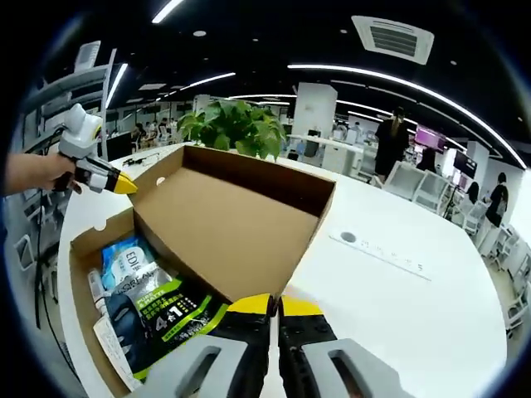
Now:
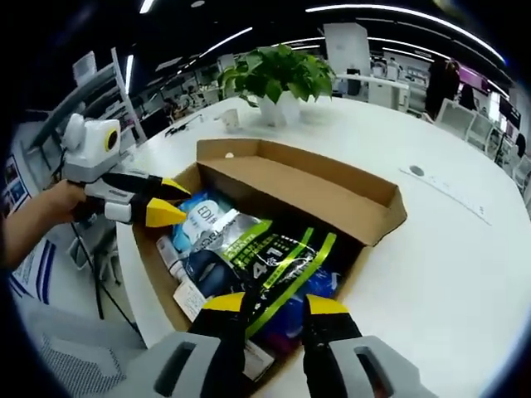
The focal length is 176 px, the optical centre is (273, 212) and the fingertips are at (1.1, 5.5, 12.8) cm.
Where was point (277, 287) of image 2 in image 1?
[171, 342]
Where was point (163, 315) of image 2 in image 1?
[88, 345]
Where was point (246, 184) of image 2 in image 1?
[164, 243]
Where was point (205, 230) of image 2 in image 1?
[128, 275]
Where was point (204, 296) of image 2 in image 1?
[116, 335]
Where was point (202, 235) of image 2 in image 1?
[125, 279]
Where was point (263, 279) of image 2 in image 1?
[162, 333]
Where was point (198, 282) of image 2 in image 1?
[114, 321]
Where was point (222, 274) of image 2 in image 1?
[132, 320]
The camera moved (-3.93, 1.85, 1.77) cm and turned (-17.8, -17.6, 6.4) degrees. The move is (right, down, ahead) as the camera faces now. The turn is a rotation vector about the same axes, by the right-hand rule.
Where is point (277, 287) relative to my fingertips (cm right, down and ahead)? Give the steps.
In image 1: (171, 342)
Lens distortion: too large to triangulate
Depth by eye ~ 13.2 cm
Right of the camera ~ 0.3 cm
Down from the camera ~ 6.0 cm
Offset = (right, down, depth) - fingertips = (0.3, 6.0, 13.2) - (1.1, 5.5, 12.8) = (-0.8, 0.5, 0.4) cm
If I closed now, would that point be between the fingertips? yes
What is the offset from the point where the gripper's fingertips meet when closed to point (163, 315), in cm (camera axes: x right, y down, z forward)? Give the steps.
In image 1: (88, 345)
Lens distortion: too large to triangulate
Depth by eye ~ 18.9 cm
Right of the camera ~ -16.1 cm
Down from the camera ~ 15.2 cm
Offset = (right, down, depth) - fingertips = (-16.1, 15.2, 18.9) - (1.1, 5.5, 12.8) = (-17.2, 9.7, 6.1) cm
If I closed now, would that point be between the fingertips? no
